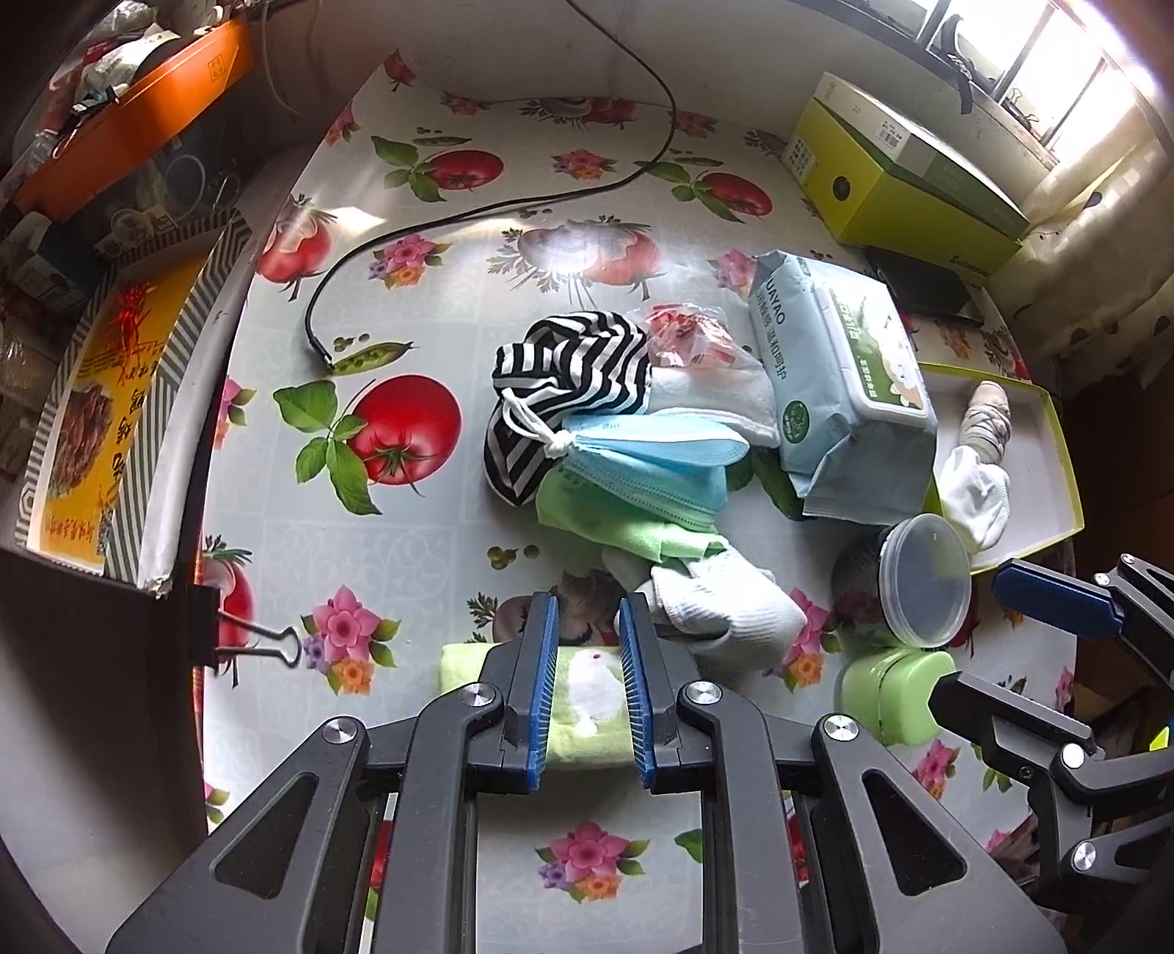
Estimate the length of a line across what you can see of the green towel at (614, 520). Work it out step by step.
True size ≈ 8.2 cm
Endpoints: (538, 490), (703, 556)
Size in pixels = √((703 − 538)² + (556 − 490)²) = 178 px
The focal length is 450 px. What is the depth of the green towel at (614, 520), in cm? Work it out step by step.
Distance = focal length × true size ÷ size in pixels = 450 × 8.2 ÷ 178 = 20.7 cm
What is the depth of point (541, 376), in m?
0.20
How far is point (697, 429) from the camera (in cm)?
20.3
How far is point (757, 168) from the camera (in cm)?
35.3
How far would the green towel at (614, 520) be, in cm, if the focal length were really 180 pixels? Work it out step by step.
Distance = focal length × true size ÷ size in pixels = 180 × 8.2 ÷ 178 = 8.3 cm
